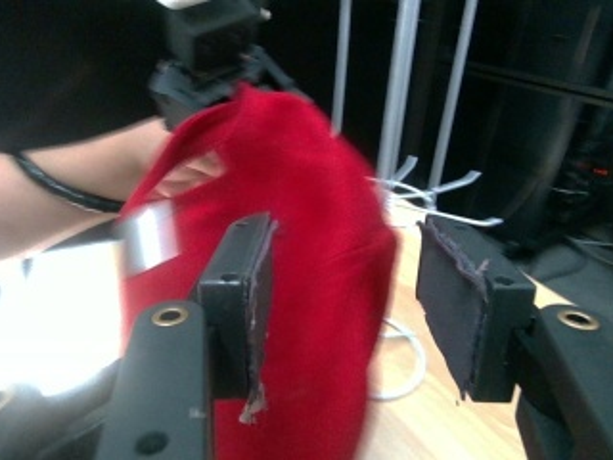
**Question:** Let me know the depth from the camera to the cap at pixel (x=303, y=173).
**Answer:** ~17.4 centimeters

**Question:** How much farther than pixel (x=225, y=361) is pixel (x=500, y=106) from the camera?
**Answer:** ~165.2 centimeters

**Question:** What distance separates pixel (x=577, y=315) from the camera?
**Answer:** ~6.7 centimeters

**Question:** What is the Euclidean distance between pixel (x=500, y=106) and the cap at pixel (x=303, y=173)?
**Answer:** ~181.9 centimeters

